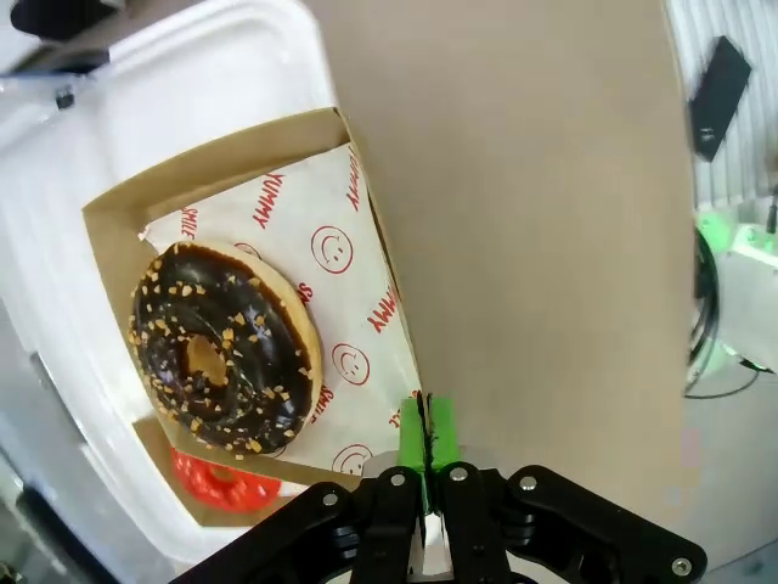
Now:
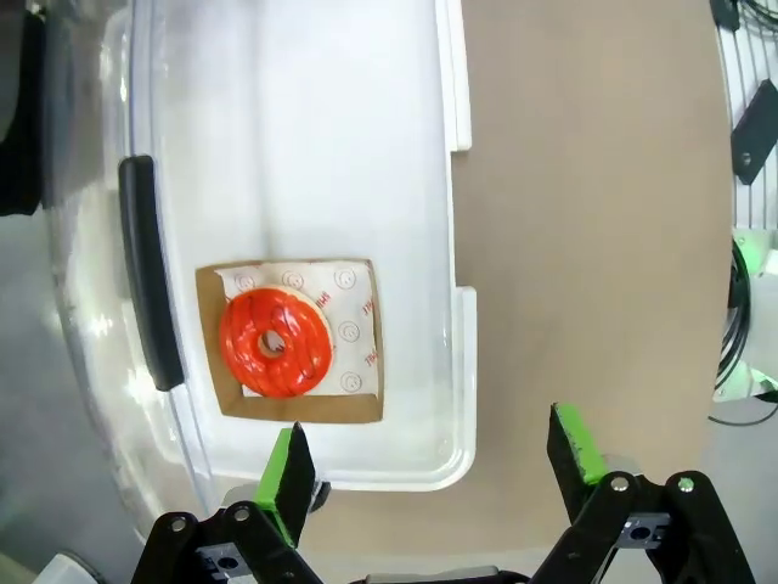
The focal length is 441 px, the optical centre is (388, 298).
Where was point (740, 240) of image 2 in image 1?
[704, 225]
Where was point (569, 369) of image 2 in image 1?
[524, 430]
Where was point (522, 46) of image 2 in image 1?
[417, 102]
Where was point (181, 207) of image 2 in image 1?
[99, 354]
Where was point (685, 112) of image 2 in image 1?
[631, 135]
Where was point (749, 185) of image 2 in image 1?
[709, 162]
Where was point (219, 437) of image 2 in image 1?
[206, 537]
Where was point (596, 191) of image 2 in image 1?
[530, 257]
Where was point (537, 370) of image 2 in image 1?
[491, 438]
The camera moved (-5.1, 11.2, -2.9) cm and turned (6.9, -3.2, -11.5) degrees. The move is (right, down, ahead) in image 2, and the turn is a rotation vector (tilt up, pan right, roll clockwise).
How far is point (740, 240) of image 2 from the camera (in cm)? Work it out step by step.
Match in image 1: (704, 225)
Lens distortion: too large to triangulate
Depth: about 42.4 cm
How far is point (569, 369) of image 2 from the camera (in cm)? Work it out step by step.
Match in image 1: (524, 430)
Lens distortion: too large to triangulate
Depth: about 35.2 cm
